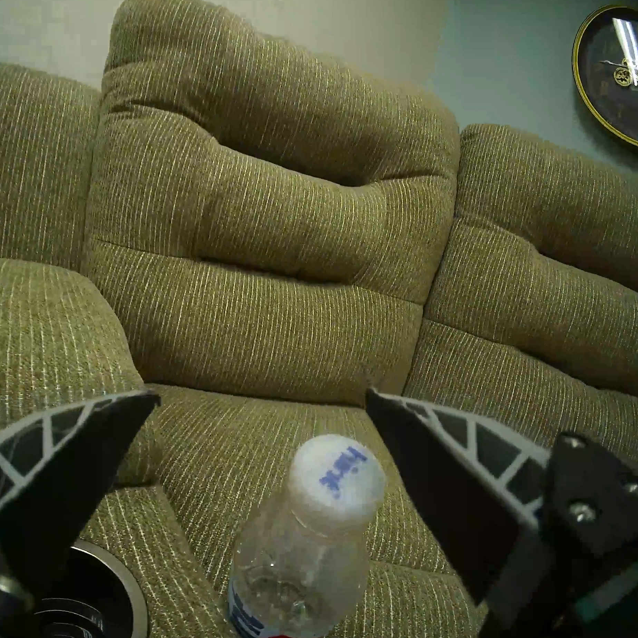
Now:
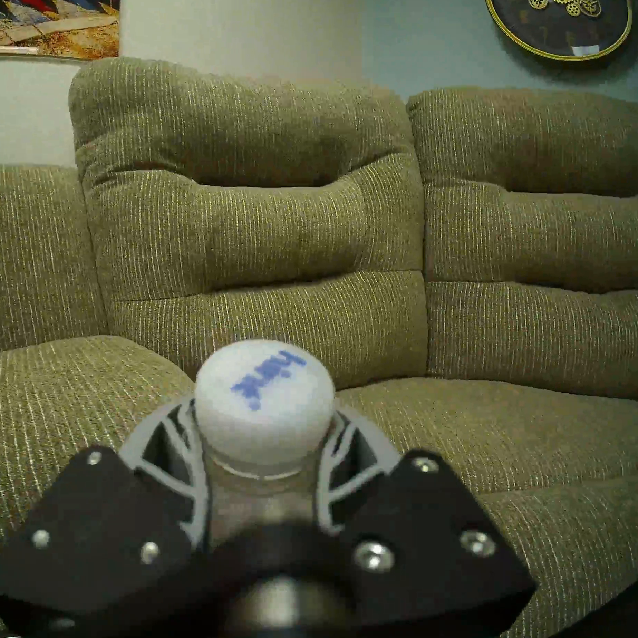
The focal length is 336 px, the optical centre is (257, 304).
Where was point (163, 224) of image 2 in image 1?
[165, 172]
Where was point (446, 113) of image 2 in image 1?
[500, 152]
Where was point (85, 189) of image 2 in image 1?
[101, 114]
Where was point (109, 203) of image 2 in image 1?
[117, 134]
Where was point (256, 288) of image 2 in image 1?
[244, 269]
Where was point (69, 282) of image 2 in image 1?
[54, 205]
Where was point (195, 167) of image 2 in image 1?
[219, 124]
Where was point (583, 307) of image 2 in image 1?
[577, 396]
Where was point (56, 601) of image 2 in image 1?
on the gripper
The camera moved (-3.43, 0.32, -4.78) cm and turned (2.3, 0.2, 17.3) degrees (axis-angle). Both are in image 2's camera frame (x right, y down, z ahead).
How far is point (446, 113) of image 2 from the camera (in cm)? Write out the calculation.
Match in image 1: (500, 152)
Lens distortion: too large to triangulate
Depth: about 66.9 cm
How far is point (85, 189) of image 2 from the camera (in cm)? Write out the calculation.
Match in image 1: (101, 114)
Lens distortion: too large to triangulate
Depth: about 59.9 cm
